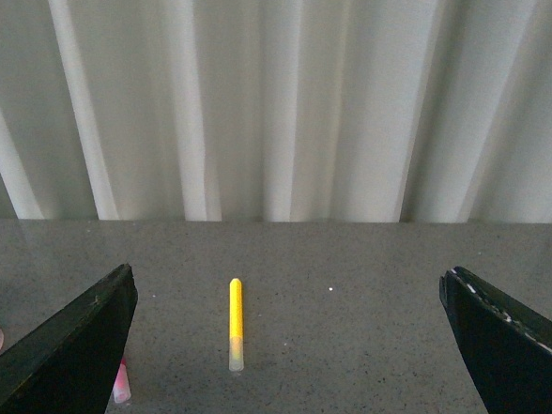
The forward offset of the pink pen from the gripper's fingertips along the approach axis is 5.7 inches.
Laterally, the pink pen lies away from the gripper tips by 5.4 inches to the left.
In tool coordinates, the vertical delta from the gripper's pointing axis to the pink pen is 11.2 inches down.
